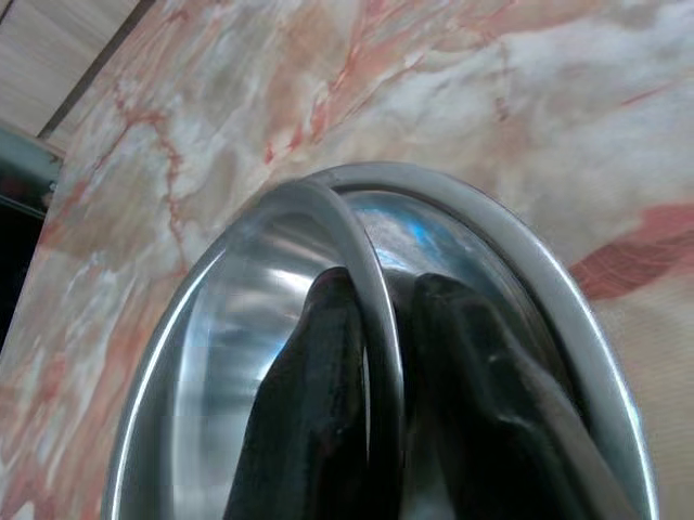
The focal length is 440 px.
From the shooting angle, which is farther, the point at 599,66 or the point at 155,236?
the point at 155,236

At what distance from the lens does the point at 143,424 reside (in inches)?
5.89

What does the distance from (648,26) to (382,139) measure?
9.6cm

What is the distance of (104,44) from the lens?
85.0 cm

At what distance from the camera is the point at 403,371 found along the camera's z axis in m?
0.08

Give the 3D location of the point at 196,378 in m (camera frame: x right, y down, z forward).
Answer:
(-0.053, 0.045, 0.156)

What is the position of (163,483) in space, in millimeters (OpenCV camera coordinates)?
(-60, 76, 142)

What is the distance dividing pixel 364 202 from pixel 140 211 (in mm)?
278

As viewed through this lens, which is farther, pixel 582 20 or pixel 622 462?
pixel 582 20

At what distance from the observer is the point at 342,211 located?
100 mm

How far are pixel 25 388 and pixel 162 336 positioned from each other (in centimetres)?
27.6

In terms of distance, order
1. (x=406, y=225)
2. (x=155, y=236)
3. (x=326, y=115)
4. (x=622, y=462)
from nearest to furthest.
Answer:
(x=622, y=462), (x=406, y=225), (x=326, y=115), (x=155, y=236)

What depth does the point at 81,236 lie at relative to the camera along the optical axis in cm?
42.7

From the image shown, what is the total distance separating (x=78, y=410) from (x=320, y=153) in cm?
22.1

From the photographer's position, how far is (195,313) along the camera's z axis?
0.16m

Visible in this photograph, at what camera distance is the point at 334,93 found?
0.23m

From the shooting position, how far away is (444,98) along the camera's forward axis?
0.17 meters

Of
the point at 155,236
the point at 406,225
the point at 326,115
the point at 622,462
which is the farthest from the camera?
the point at 155,236

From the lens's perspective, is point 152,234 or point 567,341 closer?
point 567,341

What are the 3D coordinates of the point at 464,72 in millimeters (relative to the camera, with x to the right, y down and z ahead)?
(48, -72, 172)

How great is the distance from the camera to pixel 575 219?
0.11 metres

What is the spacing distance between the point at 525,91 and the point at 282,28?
21.8 centimetres
